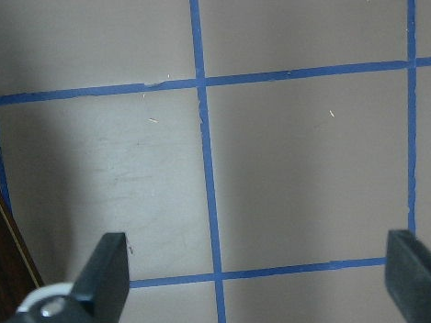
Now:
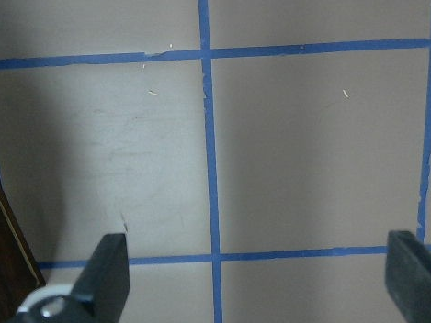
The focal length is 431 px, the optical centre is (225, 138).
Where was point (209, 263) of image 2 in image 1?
[212, 282]
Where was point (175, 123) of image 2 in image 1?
[175, 147]
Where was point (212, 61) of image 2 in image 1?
[207, 88]
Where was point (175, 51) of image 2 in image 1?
[173, 81]
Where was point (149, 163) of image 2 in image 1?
[151, 187]
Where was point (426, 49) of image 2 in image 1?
[404, 69]
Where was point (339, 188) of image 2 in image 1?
[332, 203]
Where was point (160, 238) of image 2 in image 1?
[163, 258]
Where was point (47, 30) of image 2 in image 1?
[54, 66]
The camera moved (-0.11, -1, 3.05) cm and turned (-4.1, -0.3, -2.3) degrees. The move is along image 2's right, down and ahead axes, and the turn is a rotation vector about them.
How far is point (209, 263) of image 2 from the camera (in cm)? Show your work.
Match in image 1: (212, 282)
Lens distortion: small
Without the rotation = (212, 282) rotated by (4.1, 0.3, 2.3) degrees = (209, 248)
Shift in y = 248 - 263 = -15 px
Pixels from centre = 248 - 138 = 110 px
Depth = (focal length * move down - pixels from centre * move ahead) / shift = (431 * (-1) - 110 * 3.05) / (-15) = (-431 - 335.5) / (-15) = -766.5 / (-15) = 51.1 cm
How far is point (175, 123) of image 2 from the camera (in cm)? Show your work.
Match in image 1: (175, 147)
Lens distortion: small
Without the rotation = (175, 147) rotated by (4.1, 0.3, 2.3) degrees = (178, 114)
Shift in y = 114 - 123 = -9 px, too small to triangulate
Depth by eye ~ 46.2 cm
